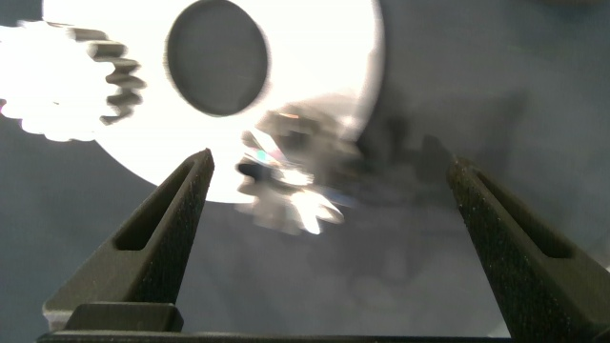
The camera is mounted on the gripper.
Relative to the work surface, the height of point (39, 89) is 3 centimetres.
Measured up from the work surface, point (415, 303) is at 0 centimetres.
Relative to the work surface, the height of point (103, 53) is 2 centimetres.
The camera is 16 centimetres above the work surface.
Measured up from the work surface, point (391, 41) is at 0 centimetres.
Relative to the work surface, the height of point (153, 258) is 9 centimetres.
